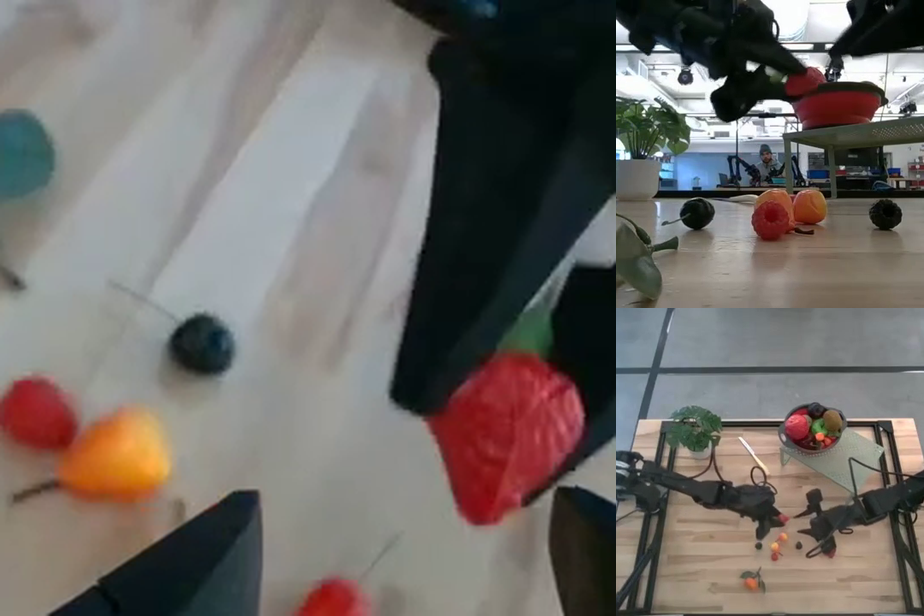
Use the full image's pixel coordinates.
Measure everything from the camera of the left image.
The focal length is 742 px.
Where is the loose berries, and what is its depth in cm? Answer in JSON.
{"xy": [37, 413], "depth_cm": 24.1}
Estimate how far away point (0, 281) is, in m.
0.280
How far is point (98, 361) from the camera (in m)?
0.280
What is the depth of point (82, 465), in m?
0.240
